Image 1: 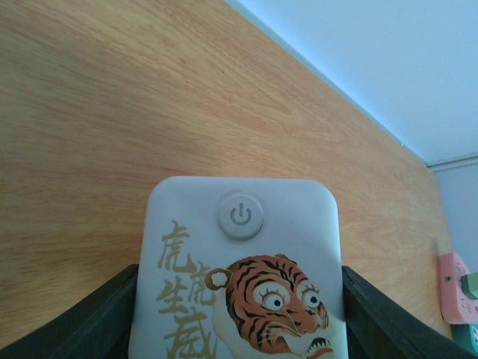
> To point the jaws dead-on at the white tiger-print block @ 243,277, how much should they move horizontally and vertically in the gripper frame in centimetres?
0.1 centimeters to the right; 1.4 centimeters up
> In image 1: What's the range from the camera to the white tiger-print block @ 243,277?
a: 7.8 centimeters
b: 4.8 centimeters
a
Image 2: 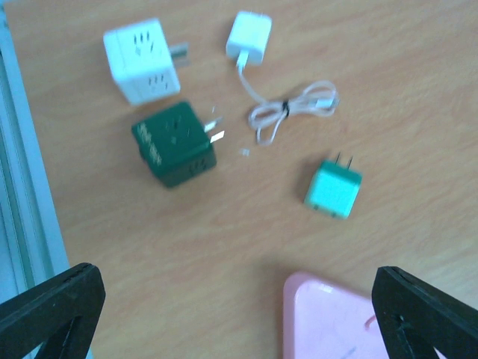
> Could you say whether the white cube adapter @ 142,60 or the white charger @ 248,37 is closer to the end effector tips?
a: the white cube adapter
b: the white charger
a
